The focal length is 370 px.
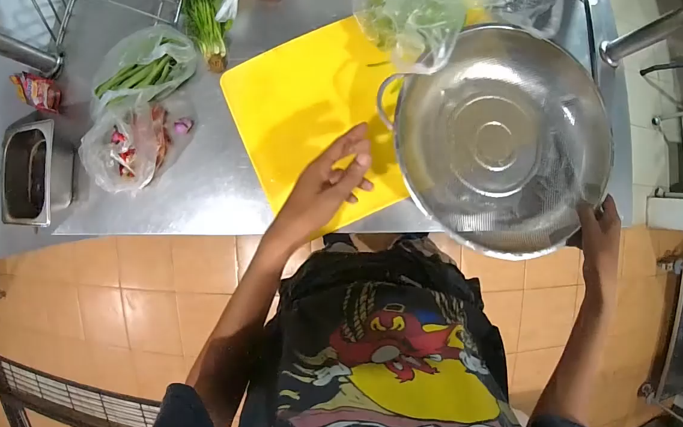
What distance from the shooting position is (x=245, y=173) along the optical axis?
1.857 feet

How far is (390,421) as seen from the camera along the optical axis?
236 mm

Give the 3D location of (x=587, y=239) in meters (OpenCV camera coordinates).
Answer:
(0.309, 0.031, 0.391)

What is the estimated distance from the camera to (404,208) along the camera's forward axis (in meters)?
0.56

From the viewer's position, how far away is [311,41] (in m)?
0.52

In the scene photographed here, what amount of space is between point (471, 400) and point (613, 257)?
0.881 feet

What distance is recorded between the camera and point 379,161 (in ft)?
1.74

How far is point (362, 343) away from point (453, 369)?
9.5cm

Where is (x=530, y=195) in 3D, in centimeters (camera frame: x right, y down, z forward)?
(28.1, -2.9, 50.0)

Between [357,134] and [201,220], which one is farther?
[201,220]

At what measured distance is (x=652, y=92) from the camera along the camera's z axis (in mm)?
1363

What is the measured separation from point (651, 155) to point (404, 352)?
6.259ft

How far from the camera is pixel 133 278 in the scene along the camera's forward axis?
4.688 ft

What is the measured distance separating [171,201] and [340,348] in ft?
1.26

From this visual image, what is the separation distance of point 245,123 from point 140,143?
163 millimetres

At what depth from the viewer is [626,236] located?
140.4 cm

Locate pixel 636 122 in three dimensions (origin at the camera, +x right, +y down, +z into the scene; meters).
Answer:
(1.476, -0.482, 1.381)

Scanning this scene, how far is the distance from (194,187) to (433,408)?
475 millimetres

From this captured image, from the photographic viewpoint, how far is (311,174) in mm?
399
